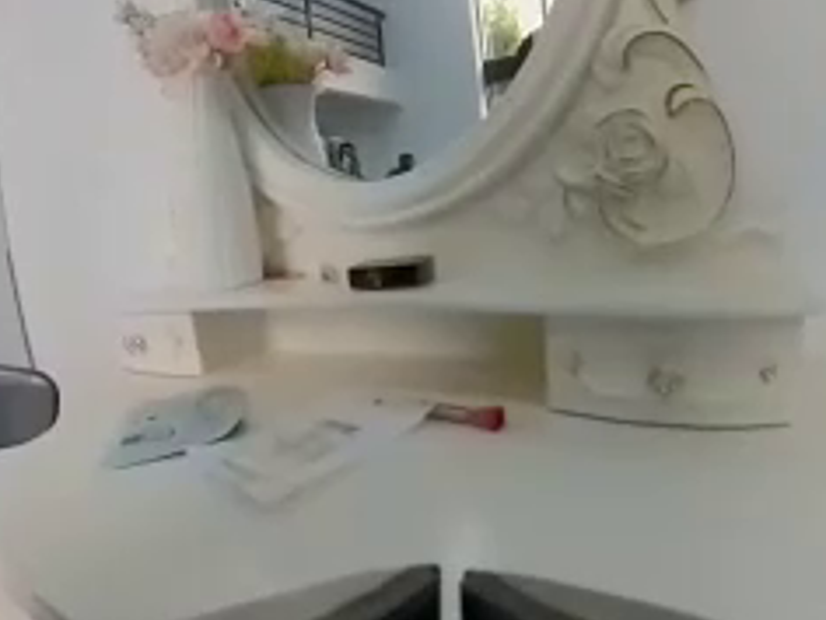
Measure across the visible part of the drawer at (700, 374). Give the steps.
Physical size ≈ 16.2 cm
Opposite edges: (547, 374), (789, 374)
Size in the image = 789 - 547 = 242 px
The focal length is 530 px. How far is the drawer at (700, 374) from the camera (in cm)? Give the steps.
Depth = focal length × physical size / size in the image = 530 × 16.2 / 242 = 35.5 cm
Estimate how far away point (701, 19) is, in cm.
37.3
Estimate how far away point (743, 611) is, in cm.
18.0
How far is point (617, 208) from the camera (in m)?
0.429
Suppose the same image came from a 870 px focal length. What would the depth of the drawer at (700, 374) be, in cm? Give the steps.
Depth = focal length × physical size / size in the image = 870 × 16.2 / 242 = 58.2 cm
